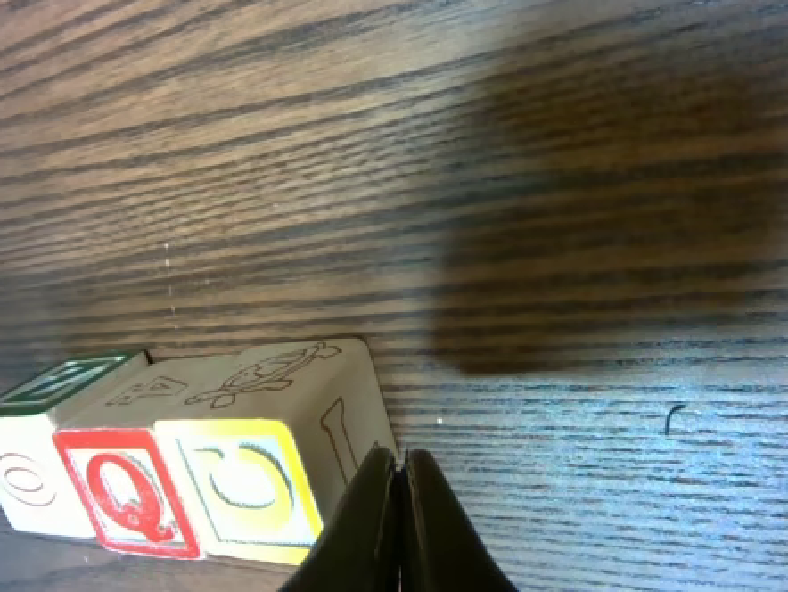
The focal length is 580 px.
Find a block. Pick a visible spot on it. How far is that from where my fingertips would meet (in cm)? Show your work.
Where the fingertips would meet: at (396, 480), depth ≈ 9.5 cm
Block: at (266, 416), depth ≈ 9.4 cm
Forward = object depth - fingertip depth = 9.4 - 9.5 = -0.1 cm
Right of the fingertips ≈ -2.1 cm
Down from the fingertips ≈ -1.1 cm
Straight-line distance = sqrt(forward^2 + right^2 + down^2) = sqrt((-0.1)^2 + (-2.1)^2 + (-1.1)^2) = 2.4 cm
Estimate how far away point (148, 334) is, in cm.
14.0
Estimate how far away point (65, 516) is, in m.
0.12
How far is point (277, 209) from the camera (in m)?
0.12
